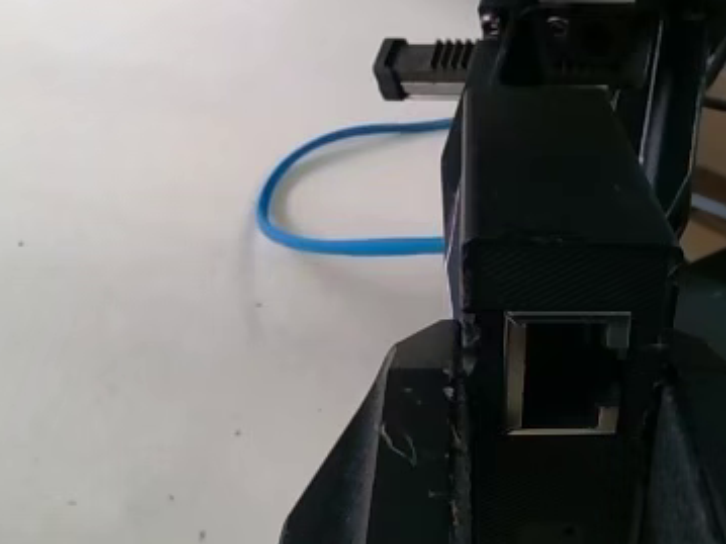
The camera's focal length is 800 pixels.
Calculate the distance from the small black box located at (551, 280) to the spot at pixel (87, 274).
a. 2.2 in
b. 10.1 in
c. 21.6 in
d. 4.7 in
b.
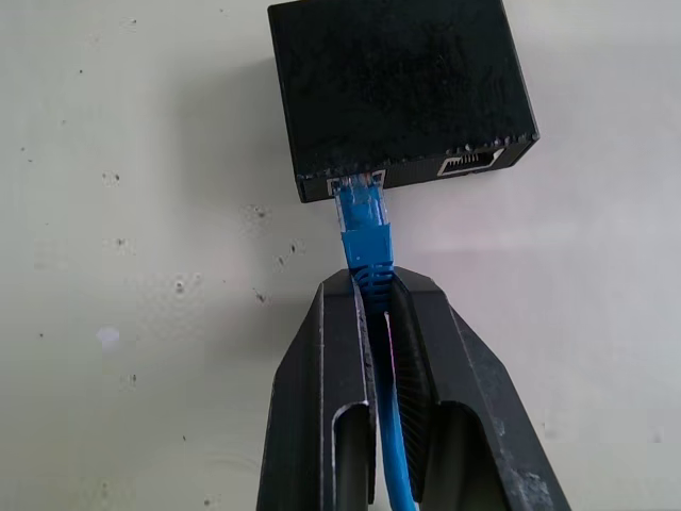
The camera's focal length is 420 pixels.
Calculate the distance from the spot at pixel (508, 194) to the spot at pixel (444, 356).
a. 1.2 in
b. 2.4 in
b.
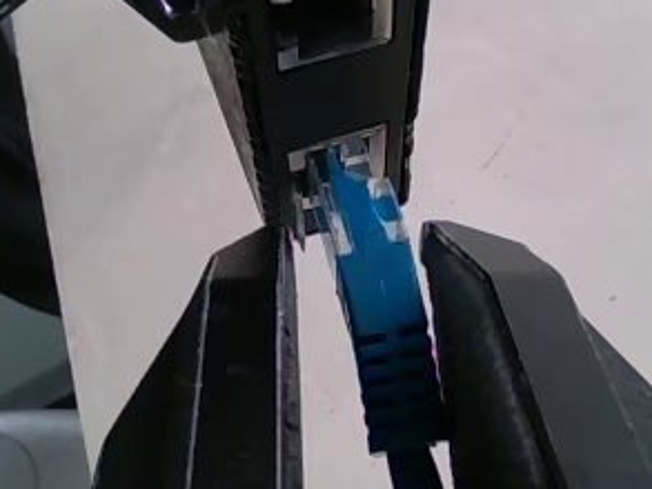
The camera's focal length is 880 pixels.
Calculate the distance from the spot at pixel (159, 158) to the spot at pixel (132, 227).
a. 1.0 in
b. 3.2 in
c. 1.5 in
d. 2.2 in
a.
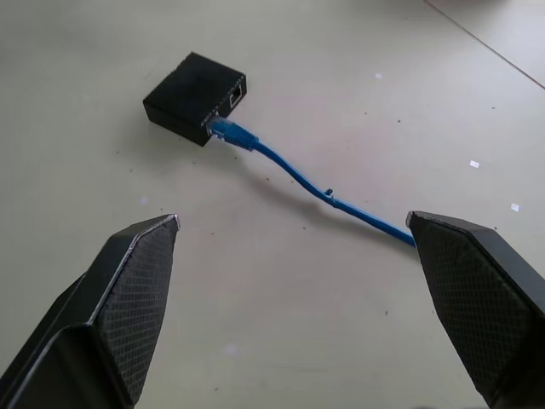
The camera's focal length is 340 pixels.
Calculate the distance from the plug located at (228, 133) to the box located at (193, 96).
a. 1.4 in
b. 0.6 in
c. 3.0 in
a.
